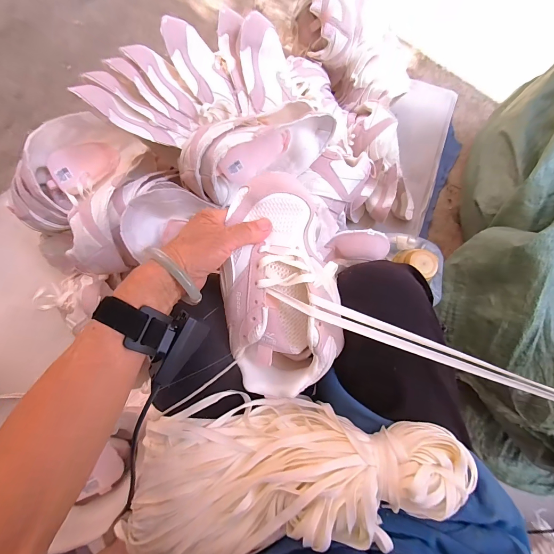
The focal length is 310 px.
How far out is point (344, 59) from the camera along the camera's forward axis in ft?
2.399

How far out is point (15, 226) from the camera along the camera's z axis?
0.746 m

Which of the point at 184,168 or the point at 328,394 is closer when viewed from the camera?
the point at 328,394

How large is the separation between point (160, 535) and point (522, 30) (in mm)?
2728

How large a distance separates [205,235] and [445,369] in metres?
0.283

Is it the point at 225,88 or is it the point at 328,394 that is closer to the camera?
the point at 328,394

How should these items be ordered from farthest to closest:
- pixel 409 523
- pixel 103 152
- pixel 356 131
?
pixel 356 131
pixel 103 152
pixel 409 523

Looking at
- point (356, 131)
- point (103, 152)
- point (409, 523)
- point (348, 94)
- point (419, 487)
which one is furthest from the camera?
point (348, 94)

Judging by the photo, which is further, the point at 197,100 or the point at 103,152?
the point at 103,152

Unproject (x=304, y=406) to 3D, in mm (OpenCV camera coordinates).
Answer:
(31, 146, 354)

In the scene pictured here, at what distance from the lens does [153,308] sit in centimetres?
26.0

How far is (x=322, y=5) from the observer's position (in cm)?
61.6

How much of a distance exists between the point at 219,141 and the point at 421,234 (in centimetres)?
57.4

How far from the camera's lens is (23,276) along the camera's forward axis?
2.448 feet

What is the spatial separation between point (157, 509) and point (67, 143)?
0.619 metres

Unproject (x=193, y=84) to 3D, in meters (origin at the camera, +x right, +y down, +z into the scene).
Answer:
(-0.132, -0.306, 0.498)

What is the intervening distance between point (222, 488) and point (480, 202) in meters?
0.624

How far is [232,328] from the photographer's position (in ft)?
1.083

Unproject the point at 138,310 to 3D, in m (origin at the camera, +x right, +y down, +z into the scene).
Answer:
(-0.110, 0.027, 0.250)

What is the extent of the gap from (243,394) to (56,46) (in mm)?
1236

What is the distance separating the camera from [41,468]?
0.195 meters

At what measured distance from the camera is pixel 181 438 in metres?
0.319

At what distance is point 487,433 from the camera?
2.307 feet
